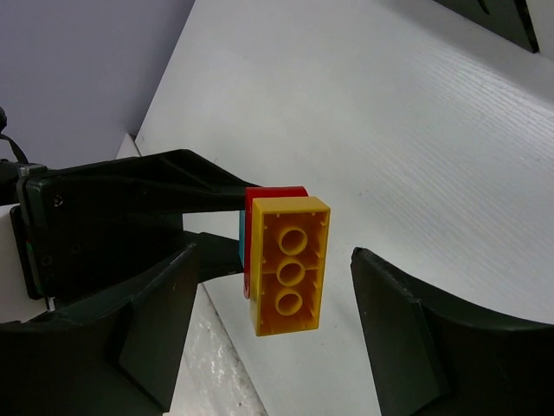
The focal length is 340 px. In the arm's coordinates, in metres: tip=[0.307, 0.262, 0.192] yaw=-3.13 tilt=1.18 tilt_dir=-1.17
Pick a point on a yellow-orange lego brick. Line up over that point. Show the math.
Yellow-orange lego brick: pixel (289, 225)
Where the gripper would land: (275, 254)
Error right in the image ~ 0.006 m
Error up in the image ~ 0.013 m
Image right, in the arm's axes = (cos(yaw), sin(yaw)) = (cos(-3.13), sin(-3.13)) = (-1.000, -0.012)
Image up, in the arm's axes = (-sin(yaw), cos(yaw)) = (0.012, -1.000)
Move = error right * image right + error up * image up = 0.006 * (-1.000, -0.012) + 0.013 * (0.012, -1.000) = (-0.006, -0.013) m
New position = tip + move = (0.307, 0.262) + (-0.006, -0.013) = (0.301, 0.249) m
Length of the move = sqrt((-0.006)**2 + (-0.013)**2) = 0.014 m
Lined up already (within 0.02 m)? 0.014 < 0.02, so yes
